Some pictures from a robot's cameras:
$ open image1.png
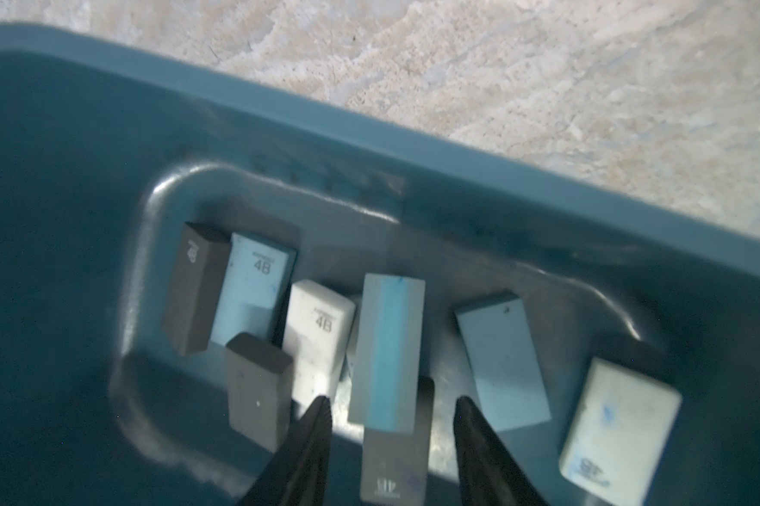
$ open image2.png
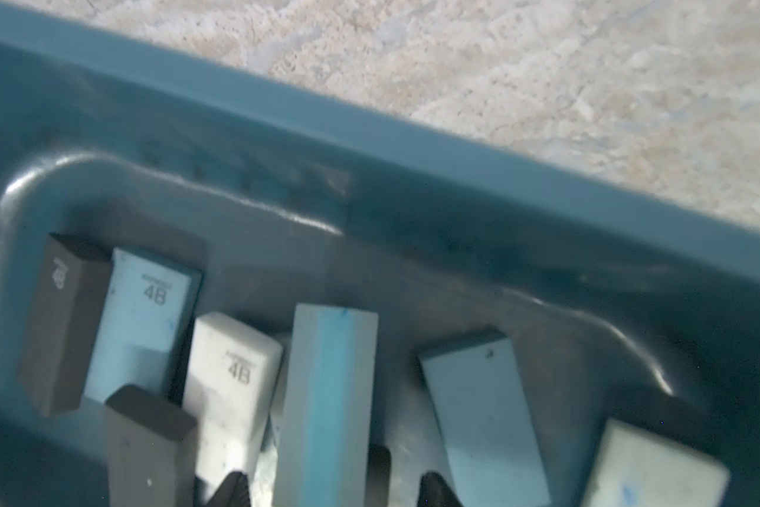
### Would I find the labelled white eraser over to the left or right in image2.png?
right

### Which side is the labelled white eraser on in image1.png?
right

